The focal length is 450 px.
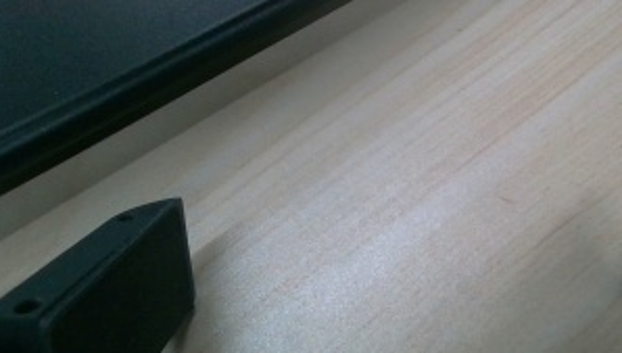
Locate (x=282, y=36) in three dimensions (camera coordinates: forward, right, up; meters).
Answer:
(0.166, -0.010, 0.050)

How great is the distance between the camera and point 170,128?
0.156 metres

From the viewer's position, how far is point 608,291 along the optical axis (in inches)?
4.56

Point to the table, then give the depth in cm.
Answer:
(464, 161), 13.9 cm

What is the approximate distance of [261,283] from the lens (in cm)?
12.9

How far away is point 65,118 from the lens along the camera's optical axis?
0.139m

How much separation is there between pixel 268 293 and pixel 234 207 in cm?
2.9

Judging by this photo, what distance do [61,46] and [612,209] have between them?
0.186 m

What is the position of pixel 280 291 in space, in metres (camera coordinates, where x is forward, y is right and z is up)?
(0.127, -0.008, -0.032)

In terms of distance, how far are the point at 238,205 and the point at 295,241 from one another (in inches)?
0.83

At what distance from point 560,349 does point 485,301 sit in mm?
22

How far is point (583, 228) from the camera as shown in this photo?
125 millimetres

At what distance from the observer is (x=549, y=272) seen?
0.395 ft

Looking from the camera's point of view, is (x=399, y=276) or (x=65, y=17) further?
(x=65, y=17)

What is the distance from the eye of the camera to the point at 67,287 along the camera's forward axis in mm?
66

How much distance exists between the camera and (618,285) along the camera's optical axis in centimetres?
11.6

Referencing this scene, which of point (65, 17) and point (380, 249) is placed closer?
point (380, 249)
